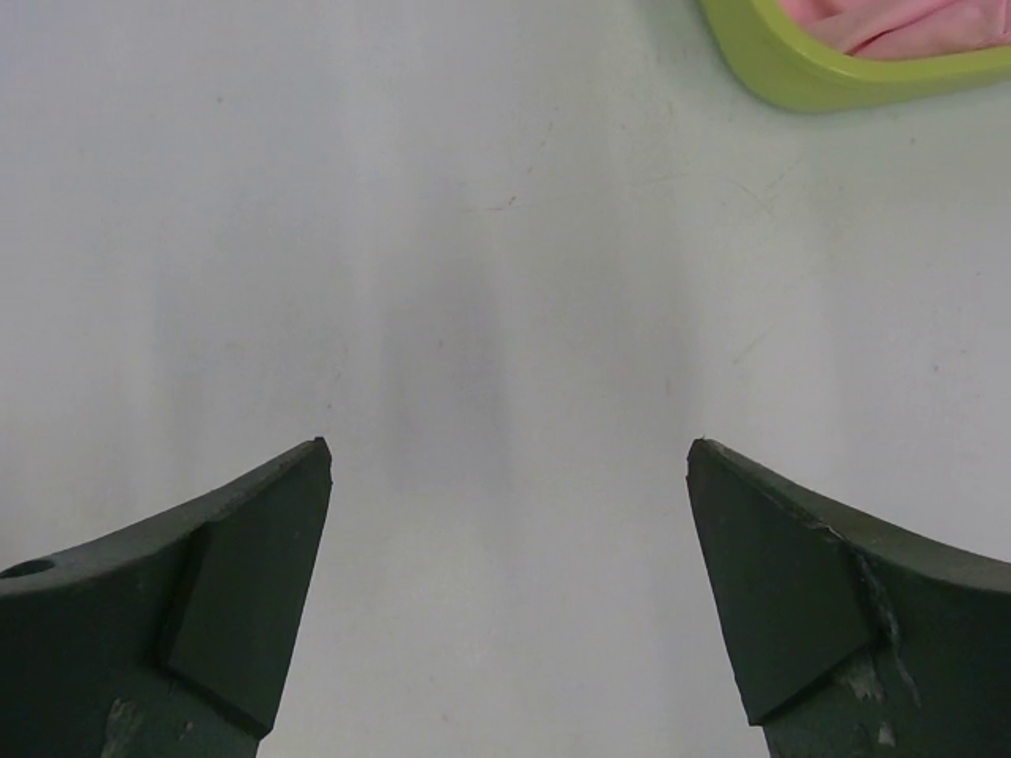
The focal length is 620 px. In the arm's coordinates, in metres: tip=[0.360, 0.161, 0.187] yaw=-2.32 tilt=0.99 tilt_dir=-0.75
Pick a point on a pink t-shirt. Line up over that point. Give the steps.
Pink t-shirt: at (924, 24)
Spot straight below the gripper: (513, 450)
Offset right in the picture ~ 0.172 m
Offset up in the picture ~ 0.175 m
Picture right, in the arm's axes = (cos(yaw), sin(yaw)) = (cos(-2.32), sin(-2.32)) = (-0.681, -0.732)
Picture up, in the arm's axes = (-sin(yaw), cos(yaw)) = (0.732, -0.681)
Move = offset right * picture right + offset up * picture up = 0.172 * (-0.681, -0.732) + 0.175 * (0.732, -0.681) = (0.011, -0.245) m
Goal = tip + move = (0.360, 0.161) + (0.011, -0.245) = (0.371, -0.084) m
Length of the move = sqrt(0.011**2 + (-0.245)**2) = 0.245 m
Lined up before the move (within 0.02 m)? 0.245 >= 0.02, so no
